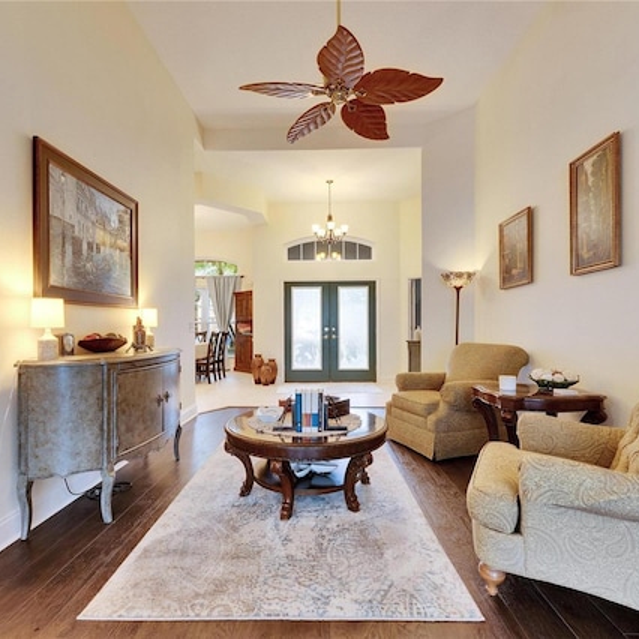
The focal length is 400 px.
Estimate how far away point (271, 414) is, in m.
2.916
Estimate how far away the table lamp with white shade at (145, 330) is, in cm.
341.0
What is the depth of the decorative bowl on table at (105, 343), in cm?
277.7
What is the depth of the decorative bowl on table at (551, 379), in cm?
279.1
